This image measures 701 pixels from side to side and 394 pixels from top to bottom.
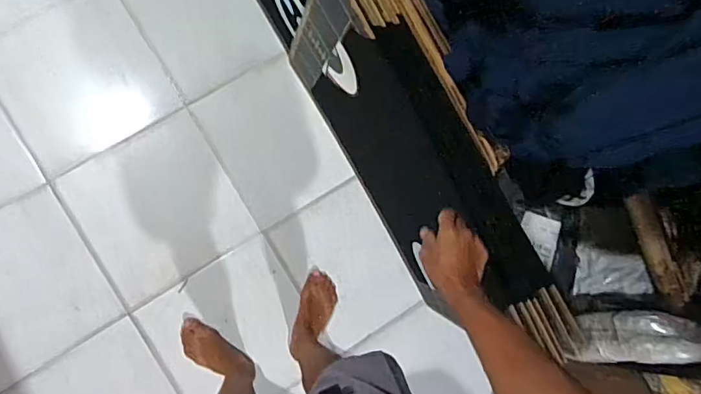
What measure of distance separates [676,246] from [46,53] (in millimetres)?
1591

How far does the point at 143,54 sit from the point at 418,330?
1062 mm

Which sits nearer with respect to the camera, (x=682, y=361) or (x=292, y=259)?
(x=682, y=361)

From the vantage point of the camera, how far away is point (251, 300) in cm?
137.0

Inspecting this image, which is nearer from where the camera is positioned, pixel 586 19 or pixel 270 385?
pixel 586 19

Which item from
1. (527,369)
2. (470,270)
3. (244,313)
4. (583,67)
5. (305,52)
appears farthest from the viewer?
(244,313)

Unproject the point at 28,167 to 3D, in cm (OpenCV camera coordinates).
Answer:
(-83.5, -7.8, 124.7)

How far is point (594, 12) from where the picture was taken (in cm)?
54.8

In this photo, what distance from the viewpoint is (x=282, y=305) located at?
1.387 m

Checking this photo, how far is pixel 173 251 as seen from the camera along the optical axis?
1330 mm

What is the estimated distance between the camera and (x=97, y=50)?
1.259 m

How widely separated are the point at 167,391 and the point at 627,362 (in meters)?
1.088

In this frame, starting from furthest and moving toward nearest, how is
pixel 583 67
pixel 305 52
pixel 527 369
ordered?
1. pixel 305 52
2. pixel 583 67
3. pixel 527 369

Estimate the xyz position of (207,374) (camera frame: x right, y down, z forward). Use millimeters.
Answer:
(-379, 463, 1328)

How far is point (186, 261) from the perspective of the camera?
4.391ft

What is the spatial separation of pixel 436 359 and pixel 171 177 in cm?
86.8

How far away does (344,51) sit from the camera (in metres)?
0.962

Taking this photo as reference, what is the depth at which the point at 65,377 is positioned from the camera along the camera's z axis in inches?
50.89

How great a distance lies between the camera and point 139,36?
129.8 centimetres

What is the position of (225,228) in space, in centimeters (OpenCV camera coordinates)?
(-34.3, 8.3, 134.9)

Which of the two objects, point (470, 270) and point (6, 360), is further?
point (6, 360)

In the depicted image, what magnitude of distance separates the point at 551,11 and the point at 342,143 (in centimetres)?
83.6

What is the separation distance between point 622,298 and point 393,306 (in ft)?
1.832
